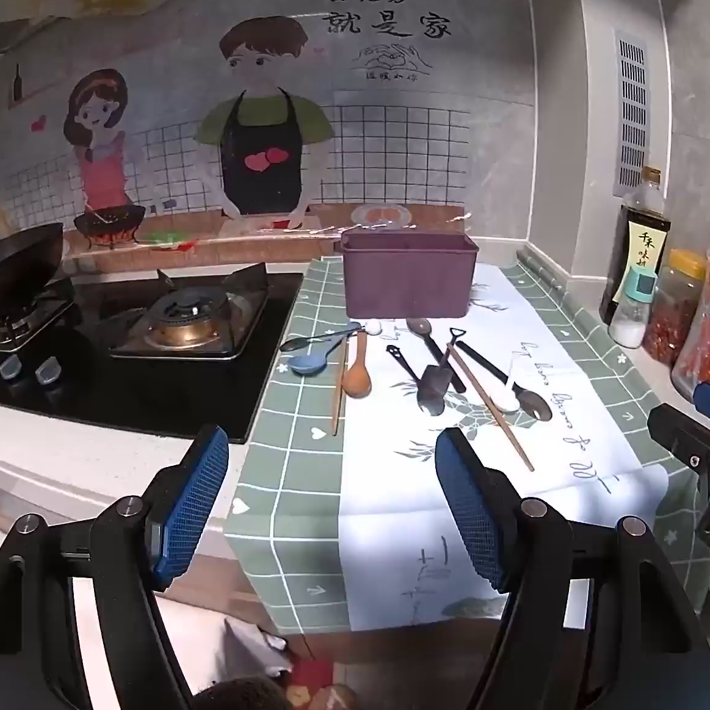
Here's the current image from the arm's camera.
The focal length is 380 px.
Input: nearer the camera? the blue spoon at (x=313, y=363) or the chopstick at (x=496, y=413)
Answer in JSON.
Output: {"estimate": "chopstick"}
Input: Taking depth into account, what's the distance between the purple utensil box at (x=397, y=273) and the metal spoon at (x=421, y=328)? Use mm. No need to be exact. Answer in JSON.
Output: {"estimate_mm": 81}
Input: Need depth of the black wok at (x=35, y=253) from the camera. Use mm. No need to be exact. Answer in JSON.
Output: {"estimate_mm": 502}
Input: For a two-finger grasp, how wide is the purple utensil box at (x=397, y=273)? Use mm. No need to be exact. Answer in JSON.
Output: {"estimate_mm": 182}
Input: I want to know how far the black wok at (x=35, y=253) is from the blue spoon at (x=313, y=363). Use mm. No need to be exact. Answer in JSON.
Output: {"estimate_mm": 534}
